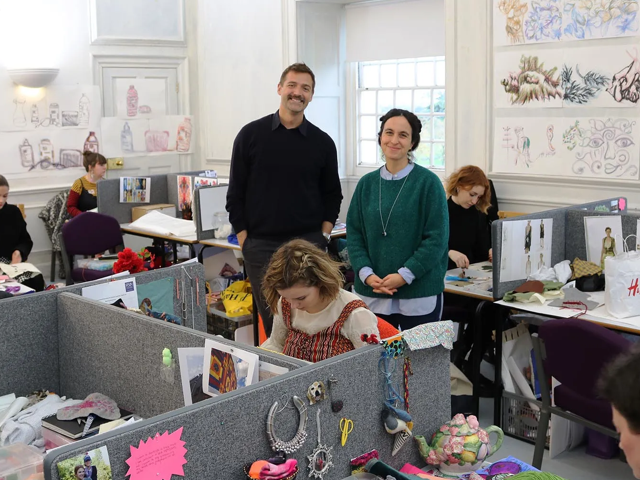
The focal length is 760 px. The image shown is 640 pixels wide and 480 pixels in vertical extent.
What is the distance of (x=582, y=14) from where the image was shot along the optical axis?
16.2ft

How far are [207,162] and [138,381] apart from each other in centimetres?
594

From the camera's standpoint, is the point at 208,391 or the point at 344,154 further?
the point at 344,154

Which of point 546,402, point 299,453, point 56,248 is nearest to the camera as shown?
point 299,453

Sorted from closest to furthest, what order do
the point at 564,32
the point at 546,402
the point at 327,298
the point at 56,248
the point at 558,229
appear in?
the point at 327,298
the point at 546,402
the point at 558,229
the point at 564,32
the point at 56,248

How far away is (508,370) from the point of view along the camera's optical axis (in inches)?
133

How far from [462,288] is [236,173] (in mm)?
1190

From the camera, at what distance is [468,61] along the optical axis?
5.62 meters

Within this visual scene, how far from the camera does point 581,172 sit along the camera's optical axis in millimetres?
5084

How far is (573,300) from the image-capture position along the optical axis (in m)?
3.35

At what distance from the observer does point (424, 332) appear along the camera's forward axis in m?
1.87

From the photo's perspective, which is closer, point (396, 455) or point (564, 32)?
point (396, 455)

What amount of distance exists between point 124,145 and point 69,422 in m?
5.65

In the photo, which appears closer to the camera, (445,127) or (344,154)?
(445,127)

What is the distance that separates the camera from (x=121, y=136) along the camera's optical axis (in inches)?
292

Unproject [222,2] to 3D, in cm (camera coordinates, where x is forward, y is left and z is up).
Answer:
(749, 96, 234)

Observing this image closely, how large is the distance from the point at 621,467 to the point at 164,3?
6.21m

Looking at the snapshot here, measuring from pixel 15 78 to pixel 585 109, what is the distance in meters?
4.71

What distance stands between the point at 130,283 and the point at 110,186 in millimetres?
4084

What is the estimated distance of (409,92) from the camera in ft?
21.7

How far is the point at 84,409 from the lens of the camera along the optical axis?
85.3 inches

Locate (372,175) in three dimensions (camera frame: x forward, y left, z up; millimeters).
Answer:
(2947, -202, 247)

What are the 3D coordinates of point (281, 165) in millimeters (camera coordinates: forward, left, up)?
(3175, 159, 311)
